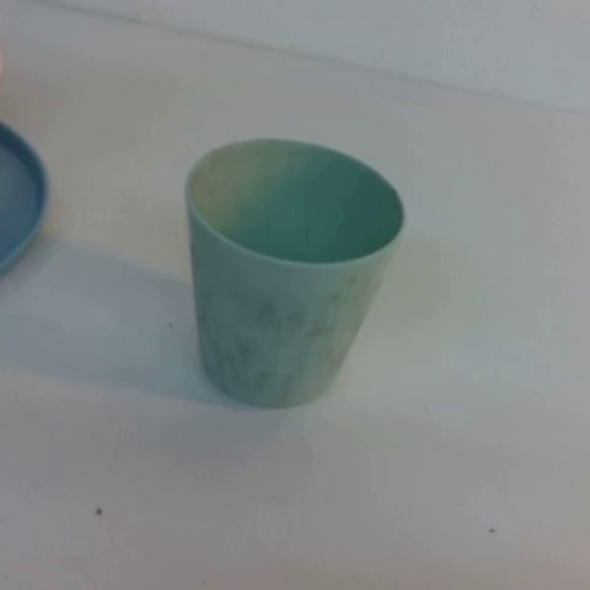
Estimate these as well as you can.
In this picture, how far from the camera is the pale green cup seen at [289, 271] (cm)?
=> About 24.0 centimeters.
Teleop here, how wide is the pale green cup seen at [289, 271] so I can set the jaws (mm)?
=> About 70 millimeters.
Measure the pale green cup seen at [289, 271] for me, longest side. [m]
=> About 0.106 meters.
